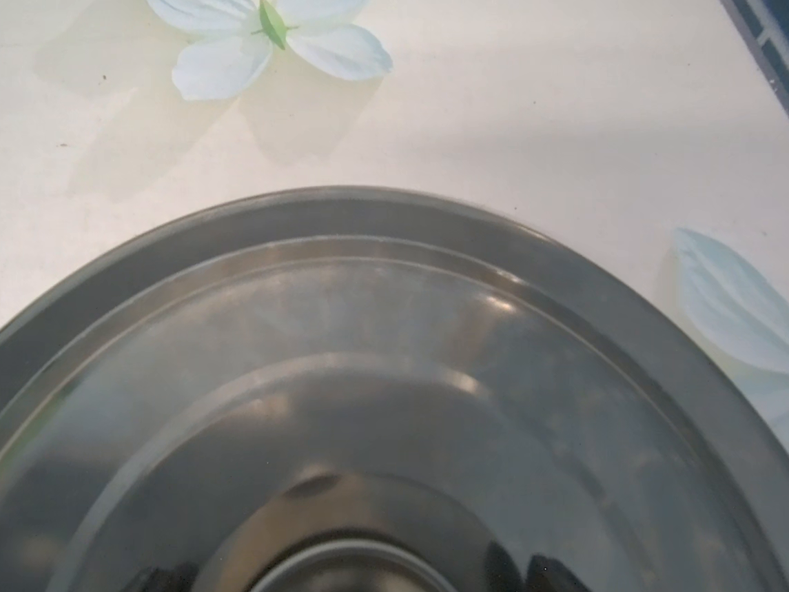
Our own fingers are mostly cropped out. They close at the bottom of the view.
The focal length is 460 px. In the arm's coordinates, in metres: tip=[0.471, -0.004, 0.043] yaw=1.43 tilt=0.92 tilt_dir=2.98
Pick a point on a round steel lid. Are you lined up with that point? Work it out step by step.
Round steel lid: at (122, 455)
Spot straight below the gripper: (337, 577)
Error right in the picture ≈ -0.055 m
Error up in the picture ≈ 0.026 m
Picture right, in the arm's axes = (cos(yaw), sin(yaw)) = (cos(1.43), sin(1.43)) = (0.140, 0.990)
Picture up, in the arm's axes = (-sin(yaw), cos(yaw)) = (-0.990, 0.140)
Move = error right * picture right + error up * picture up = -0.055 * (0.140, 0.990) + 0.026 * (-0.990, 0.140) = (-0.033, -0.051) m
Goal = tip + move = (0.471, -0.004) + (-0.033, -0.051) = (0.438, -0.055) m
Length of the move = sqrt((-0.033)^2 + (-0.051)^2) = 0.061 m
Lined up (within 0.02 m)? 0.061 >= 0.02, so no
